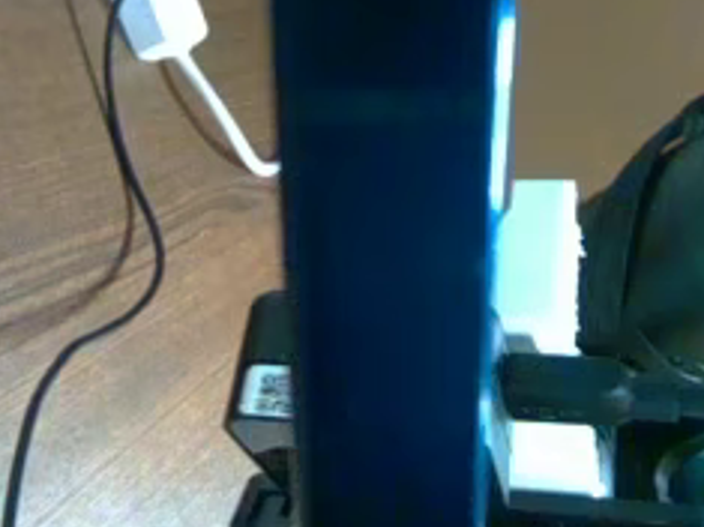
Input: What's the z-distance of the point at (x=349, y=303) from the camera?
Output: 0.053 m
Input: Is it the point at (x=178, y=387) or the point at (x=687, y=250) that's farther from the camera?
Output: The point at (x=178, y=387)
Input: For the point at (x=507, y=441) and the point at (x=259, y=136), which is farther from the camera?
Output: The point at (x=259, y=136)
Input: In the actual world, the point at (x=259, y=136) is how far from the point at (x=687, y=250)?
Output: 0.453 m
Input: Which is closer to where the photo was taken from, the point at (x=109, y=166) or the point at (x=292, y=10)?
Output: The point at (x=292, y=10)
